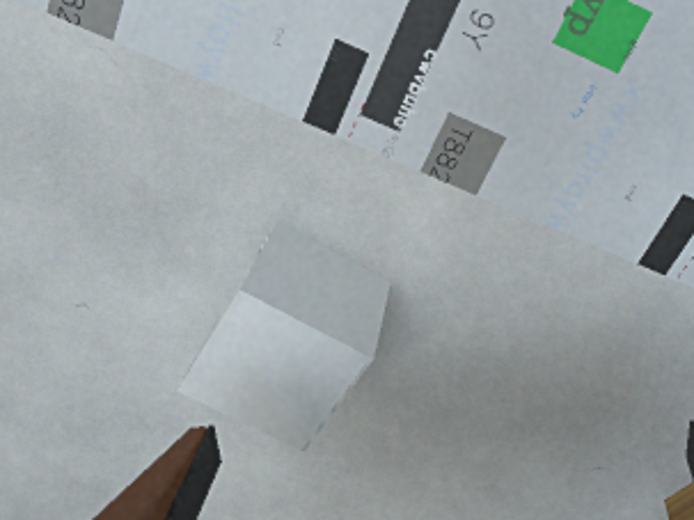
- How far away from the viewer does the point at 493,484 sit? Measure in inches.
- 10.5 in
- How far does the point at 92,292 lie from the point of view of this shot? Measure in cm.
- 25.0 cm
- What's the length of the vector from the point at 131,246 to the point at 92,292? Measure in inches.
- 0.9 in
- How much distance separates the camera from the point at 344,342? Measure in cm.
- 19.9 cm
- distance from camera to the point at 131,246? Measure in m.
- 0.239 m
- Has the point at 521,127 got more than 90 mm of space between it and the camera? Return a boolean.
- True
